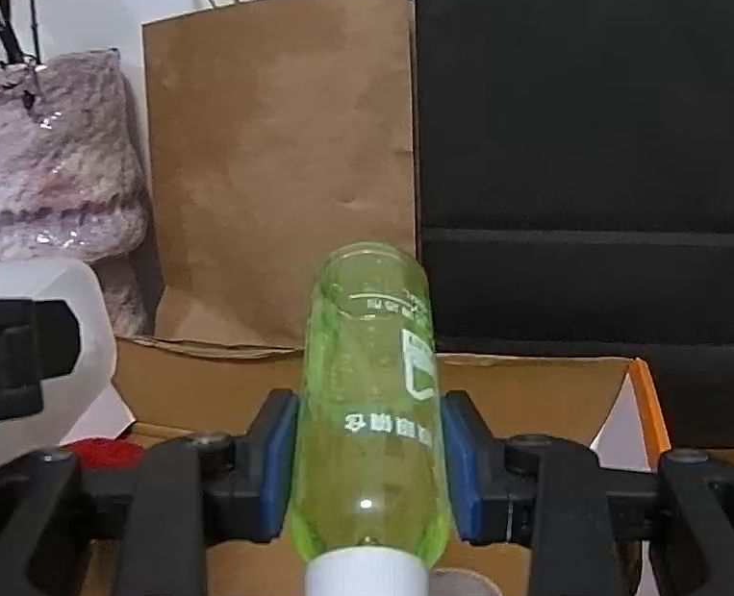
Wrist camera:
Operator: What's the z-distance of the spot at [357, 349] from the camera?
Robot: about 14.0 cm
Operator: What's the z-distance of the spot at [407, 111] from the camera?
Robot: about 42.1 cm
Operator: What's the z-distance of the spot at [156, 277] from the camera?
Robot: about 56.5 cm
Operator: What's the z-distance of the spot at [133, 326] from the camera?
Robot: about 52.8 cm
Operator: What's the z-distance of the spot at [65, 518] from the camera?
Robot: about 8.0 cm
